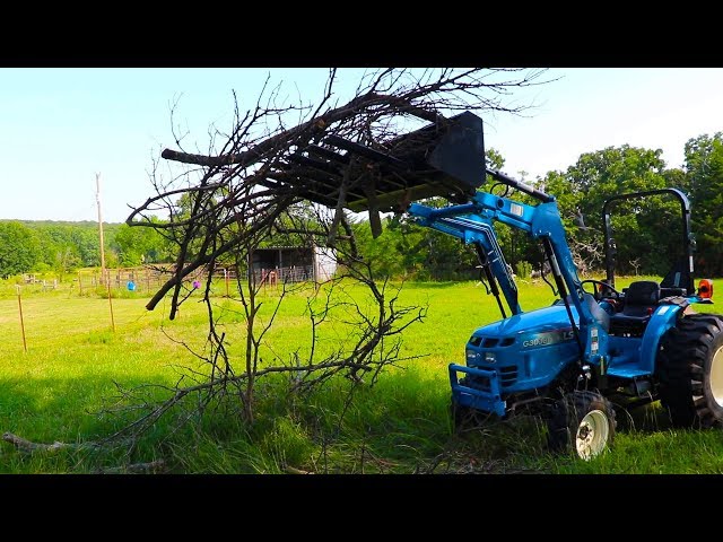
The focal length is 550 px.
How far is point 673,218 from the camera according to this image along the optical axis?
83.0ft

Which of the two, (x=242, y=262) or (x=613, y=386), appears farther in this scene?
(x=613, y=386)

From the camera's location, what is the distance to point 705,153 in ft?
108

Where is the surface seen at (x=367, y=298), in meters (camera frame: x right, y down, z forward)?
(0.06, 0.28, 5.59)

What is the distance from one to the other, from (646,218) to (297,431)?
26.0 metres

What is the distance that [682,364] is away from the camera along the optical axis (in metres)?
4.80

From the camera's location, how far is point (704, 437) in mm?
4570

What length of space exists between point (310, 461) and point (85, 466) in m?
1.73

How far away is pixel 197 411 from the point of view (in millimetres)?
4590

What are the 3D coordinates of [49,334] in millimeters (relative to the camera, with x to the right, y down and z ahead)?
(-7952, 1625, 13922)

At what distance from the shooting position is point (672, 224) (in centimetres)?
2536

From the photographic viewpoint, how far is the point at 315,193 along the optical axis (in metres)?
3.88

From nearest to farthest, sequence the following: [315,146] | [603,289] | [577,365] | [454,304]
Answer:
[315,146] < [577,365] < [603,289] < [454,304]

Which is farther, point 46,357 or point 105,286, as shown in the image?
point 105,286

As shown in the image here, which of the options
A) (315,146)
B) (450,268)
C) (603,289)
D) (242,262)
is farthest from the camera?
(450,268)

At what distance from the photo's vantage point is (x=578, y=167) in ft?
101

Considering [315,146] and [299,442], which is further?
[299,442]

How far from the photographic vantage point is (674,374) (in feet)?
15.8

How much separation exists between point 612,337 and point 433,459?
91.8 inches

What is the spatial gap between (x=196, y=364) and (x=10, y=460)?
14.7 ft

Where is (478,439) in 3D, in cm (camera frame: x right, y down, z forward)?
(97, 140, 455)

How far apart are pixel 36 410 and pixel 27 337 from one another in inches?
339

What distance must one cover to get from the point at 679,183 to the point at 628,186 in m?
2.93
